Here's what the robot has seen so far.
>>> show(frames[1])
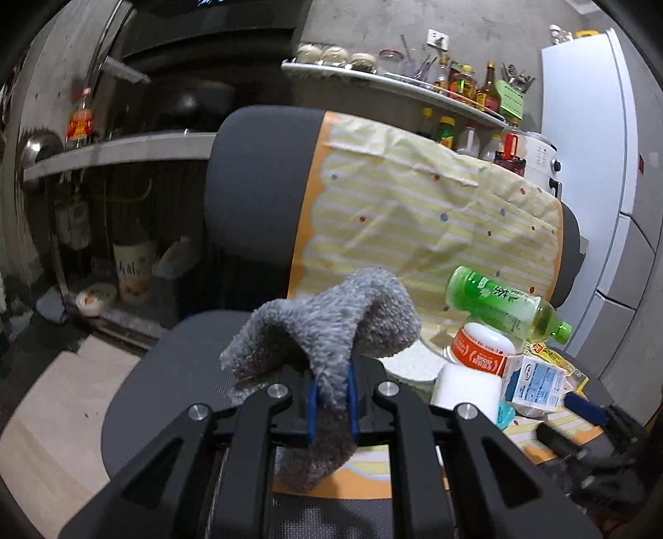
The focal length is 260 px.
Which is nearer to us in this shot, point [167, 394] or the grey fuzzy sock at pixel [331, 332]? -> the grey fuzzy sock at pixel [331, 332]
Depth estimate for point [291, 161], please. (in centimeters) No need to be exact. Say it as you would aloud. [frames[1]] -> thirty-seven centimetres
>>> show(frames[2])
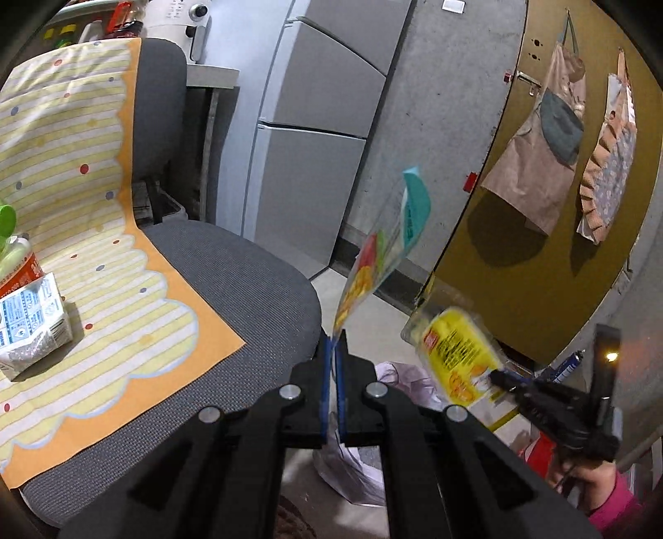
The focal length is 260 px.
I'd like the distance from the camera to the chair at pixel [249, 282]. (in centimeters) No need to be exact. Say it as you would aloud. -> twenty-eight centimetres
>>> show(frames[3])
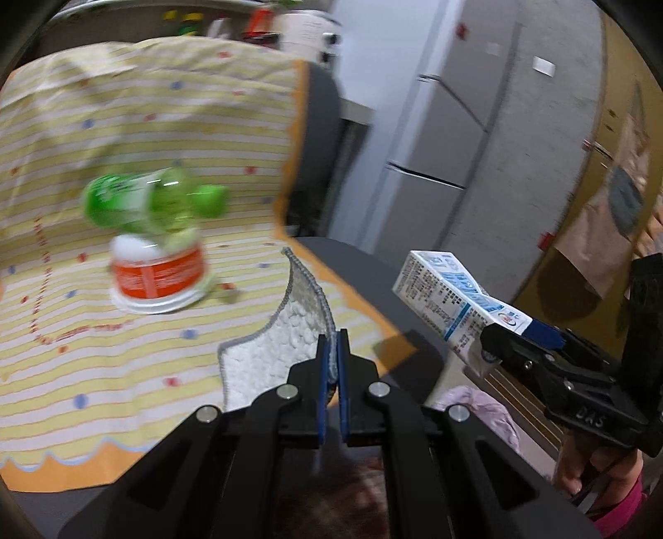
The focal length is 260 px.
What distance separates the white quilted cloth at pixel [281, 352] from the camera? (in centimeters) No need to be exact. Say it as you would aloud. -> fifteen centimetres
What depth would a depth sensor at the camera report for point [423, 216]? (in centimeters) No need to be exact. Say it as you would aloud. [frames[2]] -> seven centimetres
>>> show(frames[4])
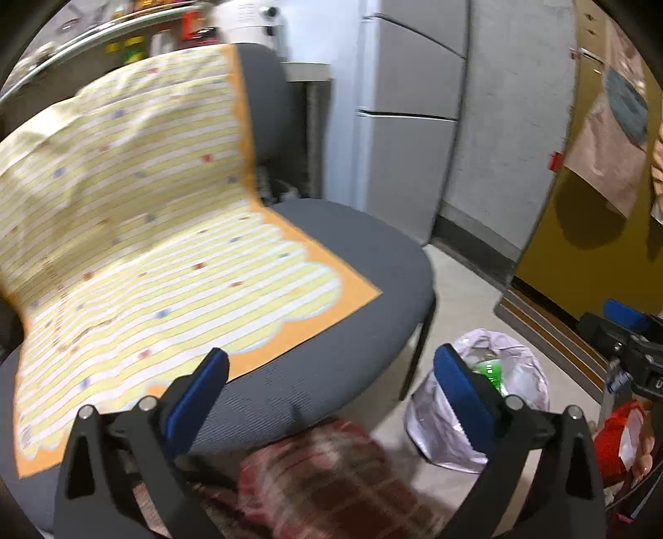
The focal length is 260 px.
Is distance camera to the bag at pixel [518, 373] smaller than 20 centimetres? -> no
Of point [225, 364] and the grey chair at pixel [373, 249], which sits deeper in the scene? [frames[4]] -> the grey chair at pixel [373, 249]
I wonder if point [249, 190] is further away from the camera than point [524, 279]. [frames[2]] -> no
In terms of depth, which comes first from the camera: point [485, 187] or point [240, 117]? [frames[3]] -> point [240, 117]
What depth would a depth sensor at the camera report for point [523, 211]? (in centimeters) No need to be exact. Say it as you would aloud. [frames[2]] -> fifty-six centimetres
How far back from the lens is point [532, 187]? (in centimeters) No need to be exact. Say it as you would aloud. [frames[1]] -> forty-one centimetres
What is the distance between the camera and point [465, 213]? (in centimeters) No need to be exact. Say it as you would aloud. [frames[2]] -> seventy-nine centimetres
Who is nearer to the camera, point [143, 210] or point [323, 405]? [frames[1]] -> point [323, 405]
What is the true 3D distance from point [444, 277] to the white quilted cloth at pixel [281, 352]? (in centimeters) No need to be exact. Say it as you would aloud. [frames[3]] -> twelve centimetres
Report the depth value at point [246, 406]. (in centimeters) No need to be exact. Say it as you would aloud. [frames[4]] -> nineteen centimetres
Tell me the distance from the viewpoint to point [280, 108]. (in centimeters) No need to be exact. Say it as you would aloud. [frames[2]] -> forty-five centimetres
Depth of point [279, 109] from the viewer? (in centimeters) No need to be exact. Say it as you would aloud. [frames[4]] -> forty centimetres
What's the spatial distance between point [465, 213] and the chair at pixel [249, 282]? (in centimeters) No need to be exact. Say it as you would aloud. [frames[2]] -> eighty centimetres
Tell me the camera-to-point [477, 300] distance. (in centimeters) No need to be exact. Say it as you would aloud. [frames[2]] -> ninety centimetres
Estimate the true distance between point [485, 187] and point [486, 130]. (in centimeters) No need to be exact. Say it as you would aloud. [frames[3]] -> twenty-five centimetres
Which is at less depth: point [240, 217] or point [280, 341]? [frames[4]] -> point [280, 341]
